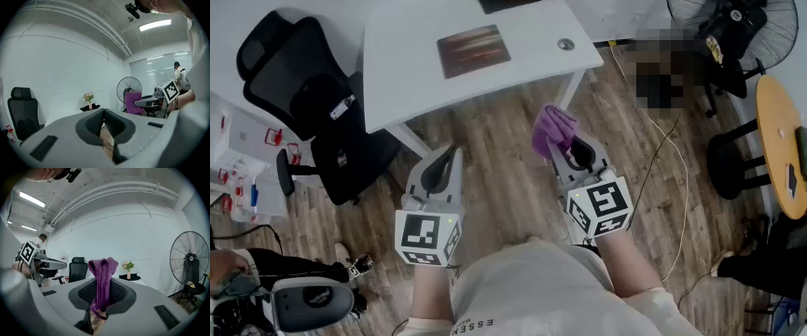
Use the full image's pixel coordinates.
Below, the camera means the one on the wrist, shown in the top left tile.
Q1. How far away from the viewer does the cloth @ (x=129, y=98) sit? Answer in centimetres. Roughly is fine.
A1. 20

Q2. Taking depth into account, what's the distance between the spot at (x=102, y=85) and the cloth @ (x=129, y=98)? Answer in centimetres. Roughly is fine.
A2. 113

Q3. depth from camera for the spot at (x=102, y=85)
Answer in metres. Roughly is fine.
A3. 1.31

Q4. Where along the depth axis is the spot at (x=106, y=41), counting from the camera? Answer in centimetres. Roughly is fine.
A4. 180

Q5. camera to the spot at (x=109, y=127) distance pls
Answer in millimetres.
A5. 81

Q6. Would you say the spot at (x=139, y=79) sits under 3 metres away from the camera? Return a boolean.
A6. true

